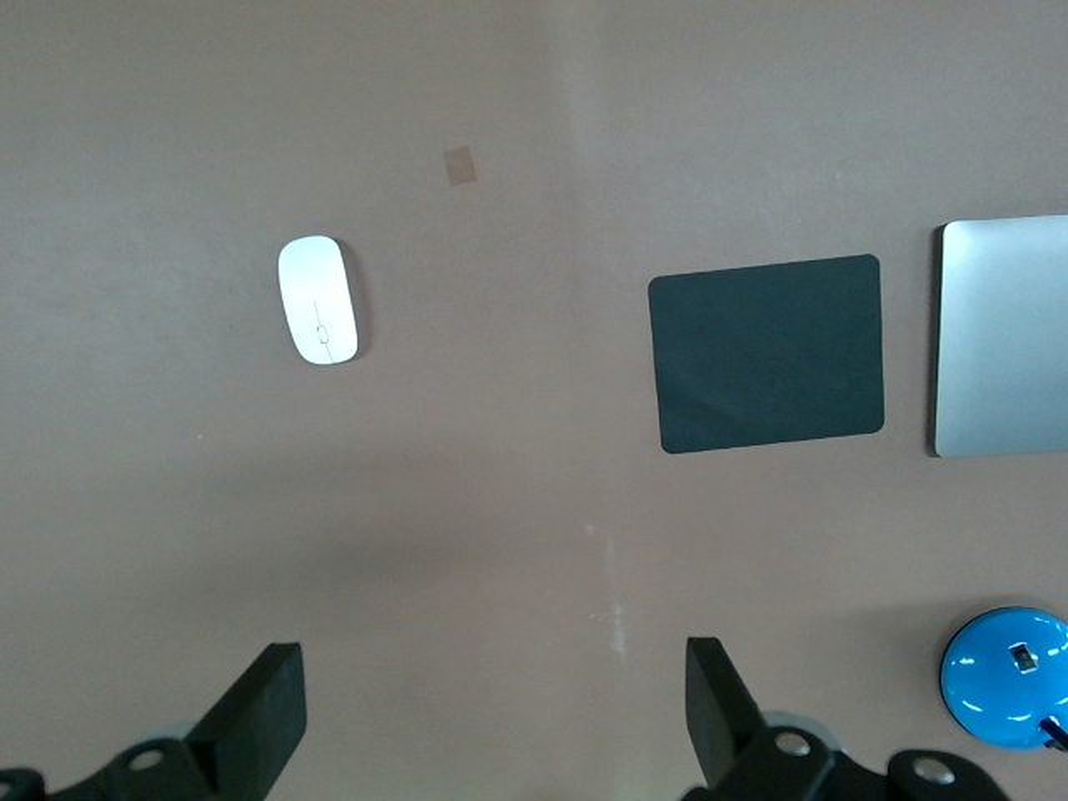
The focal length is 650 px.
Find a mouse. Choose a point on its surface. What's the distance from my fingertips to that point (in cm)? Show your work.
Where the fingertips would meet: at (498, 652), depth ≈ 16.4 cm
Mouse: at (312, 279), depth ≈ 57.2 cm
Forward = object depth - fingertip depth = 57.2 - 16.4 = 40.8 cm
Right of the fingertips ≈ -19.0 cm
Down from the fingertips ≈ -17.6 cm
Total distance = sqrt(forward^2 + right^2 + down^2) = sqrt(40.8^2 + (-19.0)^2 + (-17.6)^2) = 48.3 cm
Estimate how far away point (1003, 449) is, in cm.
59.3
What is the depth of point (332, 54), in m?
0.551
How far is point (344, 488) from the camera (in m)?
0.612
